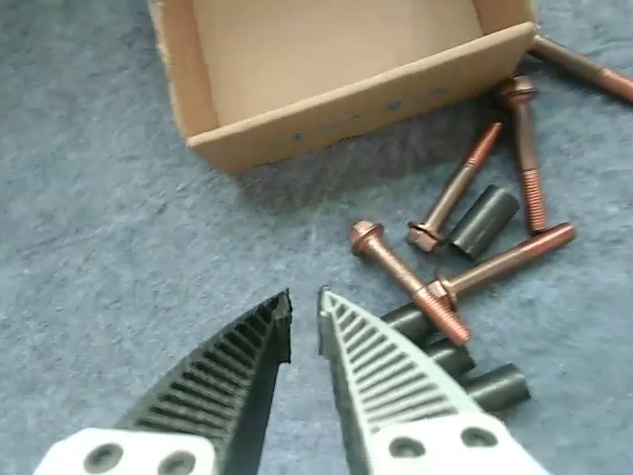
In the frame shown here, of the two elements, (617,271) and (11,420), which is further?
(11,420)

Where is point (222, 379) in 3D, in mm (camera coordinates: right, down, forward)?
(-20, 30, 96)

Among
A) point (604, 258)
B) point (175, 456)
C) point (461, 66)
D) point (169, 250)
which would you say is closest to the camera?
point (175, 456)

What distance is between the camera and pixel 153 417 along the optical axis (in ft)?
0.273

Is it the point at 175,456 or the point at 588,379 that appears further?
the point at 588,379

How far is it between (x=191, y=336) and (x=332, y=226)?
0.095m

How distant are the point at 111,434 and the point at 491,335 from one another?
7.25 inches

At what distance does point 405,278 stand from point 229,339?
0.378ft

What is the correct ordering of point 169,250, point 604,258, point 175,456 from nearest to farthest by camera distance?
1. point 175,456
2. point 604,258
3. point 169,250

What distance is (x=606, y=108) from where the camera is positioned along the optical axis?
0.218m

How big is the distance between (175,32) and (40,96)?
11.4cm

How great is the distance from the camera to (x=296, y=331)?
229 millimetres

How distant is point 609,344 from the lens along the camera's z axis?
0.206 m

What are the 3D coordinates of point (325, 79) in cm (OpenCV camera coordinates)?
(0.5, -8.6, 24.2)

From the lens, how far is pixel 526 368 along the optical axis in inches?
8.32

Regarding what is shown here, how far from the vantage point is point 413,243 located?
226mm

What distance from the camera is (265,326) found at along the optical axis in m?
0.117

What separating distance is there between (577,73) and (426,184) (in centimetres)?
8.9

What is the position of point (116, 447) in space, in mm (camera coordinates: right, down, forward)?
(-33, 34, 74)

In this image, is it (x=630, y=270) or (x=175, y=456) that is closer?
(x=175, y=456)

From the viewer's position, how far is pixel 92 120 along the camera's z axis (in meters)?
0.265

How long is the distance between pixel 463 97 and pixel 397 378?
6.86 inches

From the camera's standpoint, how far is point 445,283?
0.206m
